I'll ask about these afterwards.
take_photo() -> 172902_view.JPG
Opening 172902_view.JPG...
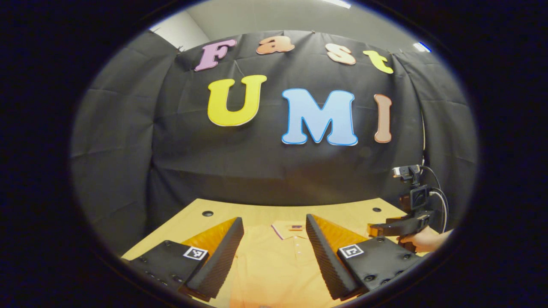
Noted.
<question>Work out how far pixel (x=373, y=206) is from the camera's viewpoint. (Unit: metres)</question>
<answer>roughly 0.577 metres</answer>
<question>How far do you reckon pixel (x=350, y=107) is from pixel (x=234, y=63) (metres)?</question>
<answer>roughly 0.742 metres</answer>
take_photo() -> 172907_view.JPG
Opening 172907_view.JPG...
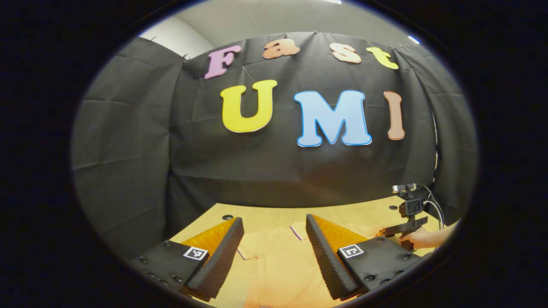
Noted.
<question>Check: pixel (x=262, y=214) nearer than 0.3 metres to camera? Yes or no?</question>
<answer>no</answer>
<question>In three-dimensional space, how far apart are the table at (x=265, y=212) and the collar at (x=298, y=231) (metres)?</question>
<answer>roughly 0.238 metres</answer>
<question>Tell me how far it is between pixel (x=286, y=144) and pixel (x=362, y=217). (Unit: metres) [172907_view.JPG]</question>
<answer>roughly 0.562 metres</answer>
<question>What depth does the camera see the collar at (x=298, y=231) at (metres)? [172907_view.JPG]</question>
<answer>roughly 0.472 metres</answer>
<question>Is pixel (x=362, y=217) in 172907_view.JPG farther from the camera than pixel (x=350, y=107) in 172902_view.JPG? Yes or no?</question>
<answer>no</answer>
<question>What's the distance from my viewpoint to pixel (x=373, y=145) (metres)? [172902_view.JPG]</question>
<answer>roughly 0.603 metres</answer>
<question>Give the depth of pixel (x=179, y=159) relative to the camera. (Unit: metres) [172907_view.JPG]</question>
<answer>roughly 0.821 metres</answer>
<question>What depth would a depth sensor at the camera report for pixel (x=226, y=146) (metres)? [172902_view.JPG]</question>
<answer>roughly 0.676 metres</answer>
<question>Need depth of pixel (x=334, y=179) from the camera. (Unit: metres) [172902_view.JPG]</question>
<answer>roughly 0.649 metres</answer>
